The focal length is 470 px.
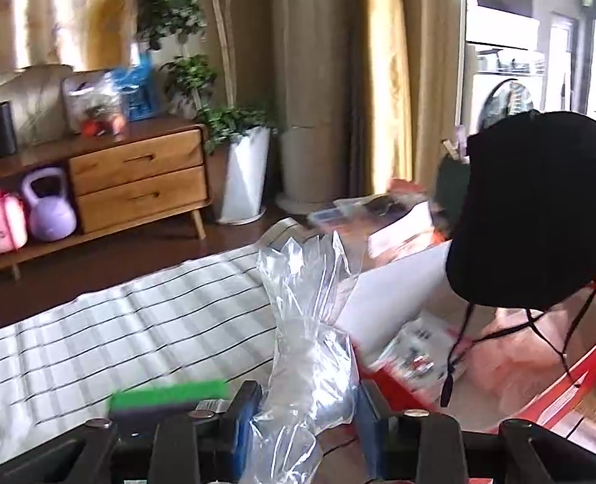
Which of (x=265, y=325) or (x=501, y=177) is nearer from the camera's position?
(x=501, y=177)

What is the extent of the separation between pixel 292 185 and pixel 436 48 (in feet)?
2.84

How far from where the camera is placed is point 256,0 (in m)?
1.80

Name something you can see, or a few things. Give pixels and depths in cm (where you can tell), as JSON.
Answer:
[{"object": "green-topped sponge", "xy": [170, 399], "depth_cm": 36.0}, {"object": "red box", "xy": [587, 364], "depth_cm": 34.5}, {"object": "black face mask", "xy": [550, 215], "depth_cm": 19.4}, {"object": "checked tablecloth", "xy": [76, 346], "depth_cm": 53.3}, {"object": "crumpled clear plastic bag", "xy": [307, 315]}]

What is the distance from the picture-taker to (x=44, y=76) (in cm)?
162.0

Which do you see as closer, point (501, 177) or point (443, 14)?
point (501, 177)

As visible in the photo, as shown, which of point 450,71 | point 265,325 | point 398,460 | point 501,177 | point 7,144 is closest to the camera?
point 398,460

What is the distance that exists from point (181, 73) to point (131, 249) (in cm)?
74.3

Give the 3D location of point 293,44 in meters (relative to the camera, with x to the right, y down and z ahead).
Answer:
(-0.021, -0.812, 1.796)

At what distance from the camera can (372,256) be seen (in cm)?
56.9

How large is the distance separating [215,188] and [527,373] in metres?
1.64

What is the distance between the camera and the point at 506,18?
6.251 feet

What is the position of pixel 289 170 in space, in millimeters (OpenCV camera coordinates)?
(-37, -321, 2064)

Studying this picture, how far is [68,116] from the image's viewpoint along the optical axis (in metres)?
1.71

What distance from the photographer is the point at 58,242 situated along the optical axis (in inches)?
62.19

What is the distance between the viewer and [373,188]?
1.89m

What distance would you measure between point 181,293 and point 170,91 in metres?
1.45

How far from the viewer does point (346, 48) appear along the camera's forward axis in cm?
178.9
